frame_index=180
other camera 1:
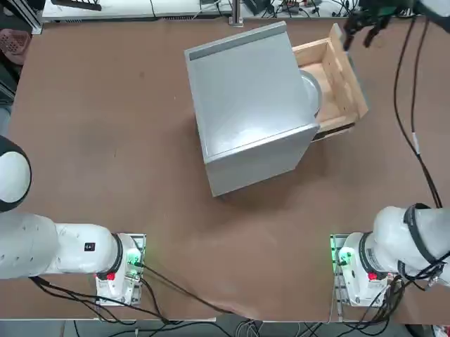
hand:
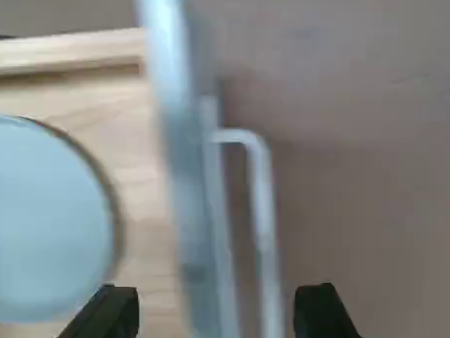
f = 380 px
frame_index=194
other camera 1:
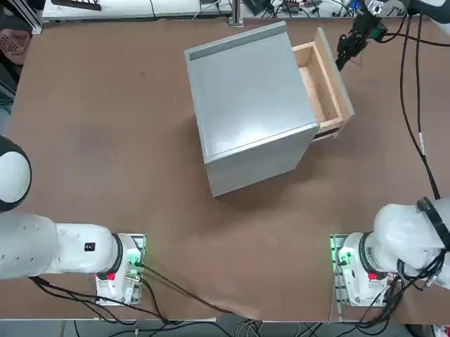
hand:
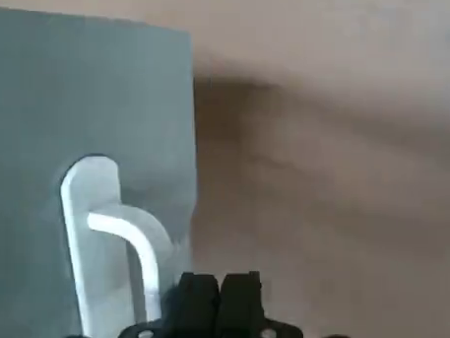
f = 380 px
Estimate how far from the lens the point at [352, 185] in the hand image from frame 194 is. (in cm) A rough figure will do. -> 36
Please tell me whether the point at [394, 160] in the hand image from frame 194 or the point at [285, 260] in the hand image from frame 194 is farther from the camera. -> point at [285, 260] in the hand image from frame 194
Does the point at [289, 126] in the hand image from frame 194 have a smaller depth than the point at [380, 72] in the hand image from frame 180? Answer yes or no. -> yes
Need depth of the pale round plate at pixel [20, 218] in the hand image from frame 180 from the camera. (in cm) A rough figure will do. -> 32
